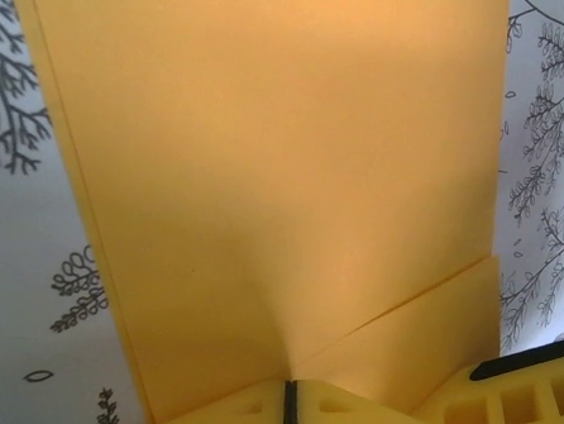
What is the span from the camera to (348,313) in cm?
10.0

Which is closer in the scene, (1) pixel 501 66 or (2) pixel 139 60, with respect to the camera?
(2) pixel 139 60

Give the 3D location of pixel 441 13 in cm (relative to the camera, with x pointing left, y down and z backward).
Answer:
(-3.1, -3.9, -9.7)

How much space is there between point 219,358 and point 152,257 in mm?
23

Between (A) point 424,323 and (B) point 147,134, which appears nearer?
(B) point 147,134

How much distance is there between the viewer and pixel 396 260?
10.5cm

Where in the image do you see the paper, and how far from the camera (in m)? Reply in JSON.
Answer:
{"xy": [288, 133], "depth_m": 0.080}

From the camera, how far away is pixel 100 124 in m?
0.06

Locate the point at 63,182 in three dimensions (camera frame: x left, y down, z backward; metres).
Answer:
(0.027, -0.004, -0.060)

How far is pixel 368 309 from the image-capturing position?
10.3cm

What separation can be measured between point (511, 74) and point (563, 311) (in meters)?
0.10

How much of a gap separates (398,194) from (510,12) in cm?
5.2

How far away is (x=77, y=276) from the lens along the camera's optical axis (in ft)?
0.21

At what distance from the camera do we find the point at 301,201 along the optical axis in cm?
8.5

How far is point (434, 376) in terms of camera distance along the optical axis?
0.398 ft

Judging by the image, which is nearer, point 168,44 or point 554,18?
point 168,44

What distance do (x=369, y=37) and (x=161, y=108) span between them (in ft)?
0.14

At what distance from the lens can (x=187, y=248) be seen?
73 millimetres
